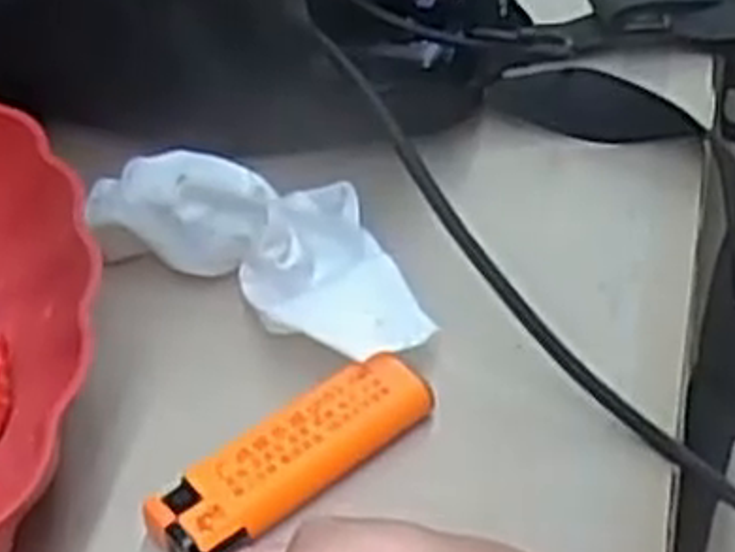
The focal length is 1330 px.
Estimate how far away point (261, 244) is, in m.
0.380
